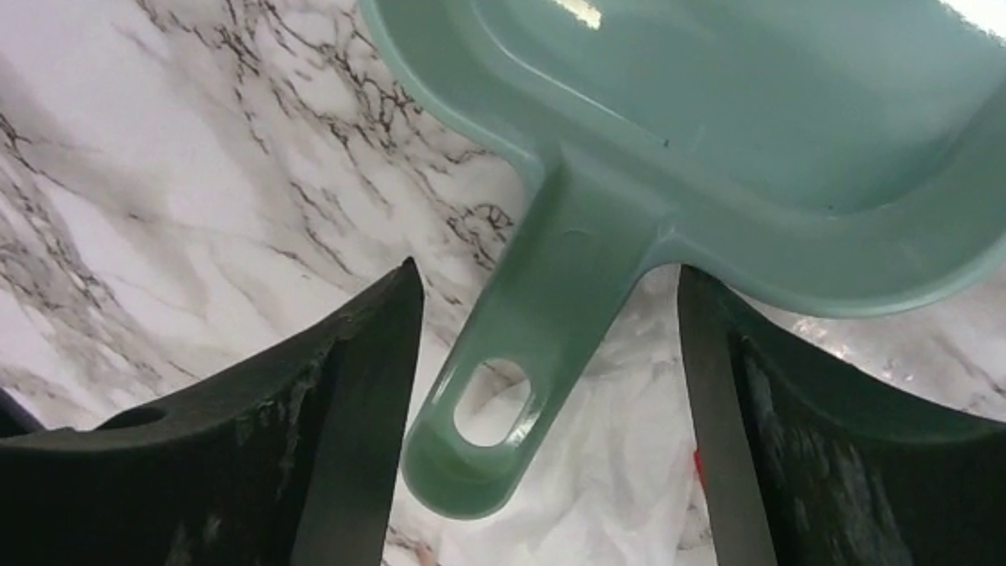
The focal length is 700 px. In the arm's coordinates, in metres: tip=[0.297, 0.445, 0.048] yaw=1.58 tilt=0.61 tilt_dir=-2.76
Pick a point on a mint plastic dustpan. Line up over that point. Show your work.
Mint plastic dustpan: at (792, 27)
Going straight down, the gripper lands at: (548, 285)
Gap right in the image ≈ 0.047 m
Gap up in the image ≈ 0.052 m
Image right, in the arm's axes = (cos(yaw), sin(yaw)) = (cos(1.58), sin(1.58)) = (-0.009, 1.000)
Image up, in the arm's axes = (-sin(yaw), cos(yaw)) = (-1.000, -0.009)
Move = gap right * image right + gap up * image up = 0.047 * (-0.009, 1.000) + 0.052 * (-1.000, -0.009) = (-0.052, 0.047) m
Goal = tip + move = (0.297, 0.445) + (-0.052, 0.047) = (0.245, 0.492) m
Distance to move = sqrt((-0.052)^2 + 0.047^2) = 0.070 m
Lined up already (within 0.02 m)? 0.070 >= 0.02, so no
